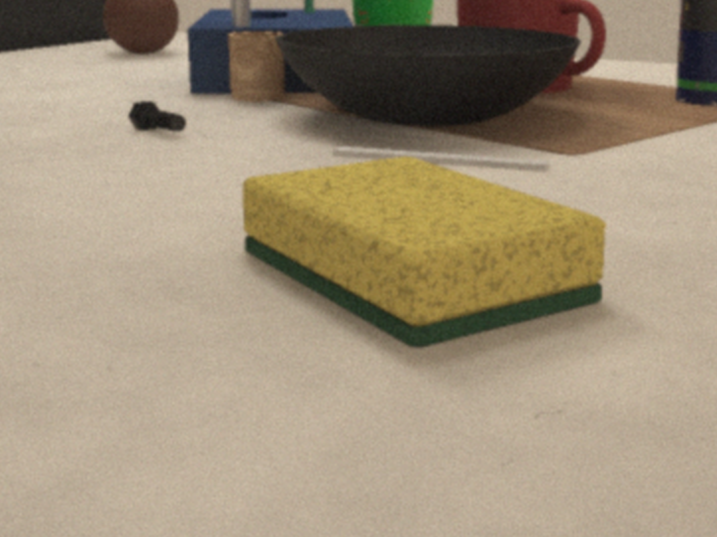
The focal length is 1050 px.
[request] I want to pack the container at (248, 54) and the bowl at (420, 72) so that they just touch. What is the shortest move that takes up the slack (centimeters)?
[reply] roughly 2.0 cm
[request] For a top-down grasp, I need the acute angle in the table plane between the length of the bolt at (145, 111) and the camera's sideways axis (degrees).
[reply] roughly 47°
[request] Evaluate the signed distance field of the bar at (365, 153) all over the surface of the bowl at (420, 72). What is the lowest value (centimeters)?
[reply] roughly 4.7 cm
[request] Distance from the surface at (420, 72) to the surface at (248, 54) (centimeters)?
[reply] roughly 17.2 cm
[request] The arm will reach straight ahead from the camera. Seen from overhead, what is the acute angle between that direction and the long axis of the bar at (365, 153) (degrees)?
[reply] roughly 69°
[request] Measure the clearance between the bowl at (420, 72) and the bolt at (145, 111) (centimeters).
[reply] roughly 7.0 cm
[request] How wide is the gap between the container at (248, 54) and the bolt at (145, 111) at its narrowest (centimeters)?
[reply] roughly 9.4 cm
